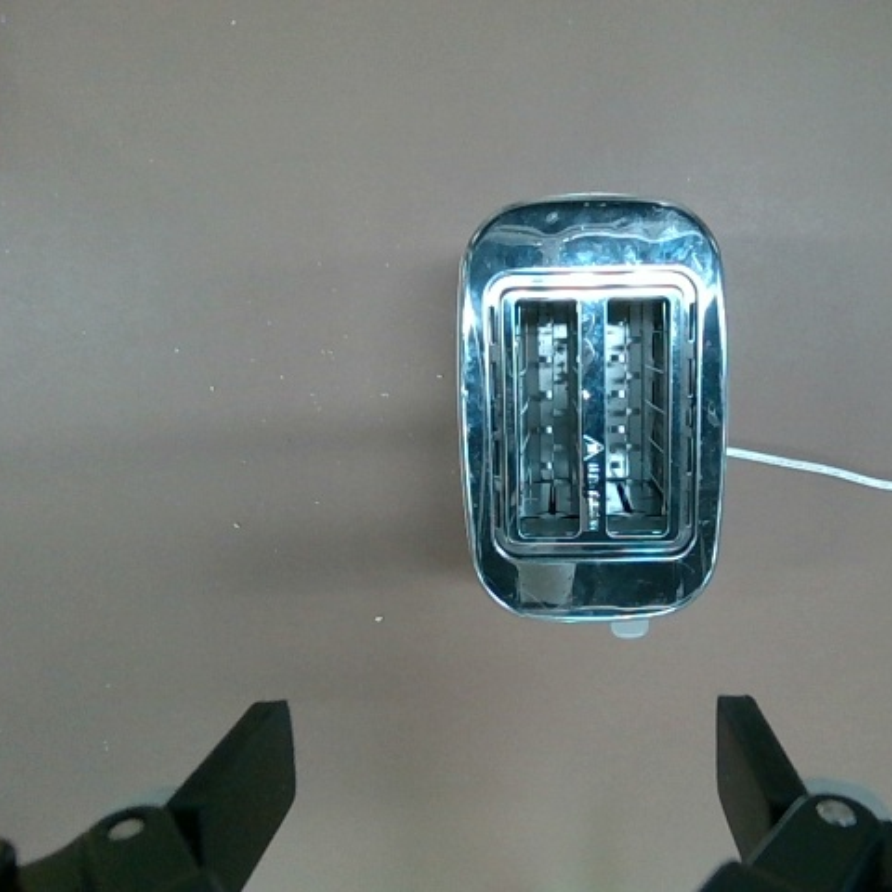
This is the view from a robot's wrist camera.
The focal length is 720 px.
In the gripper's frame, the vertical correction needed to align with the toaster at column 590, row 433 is 39 millimetres up.
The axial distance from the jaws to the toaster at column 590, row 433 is 256 millimetres.
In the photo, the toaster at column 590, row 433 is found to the right of the gripper.
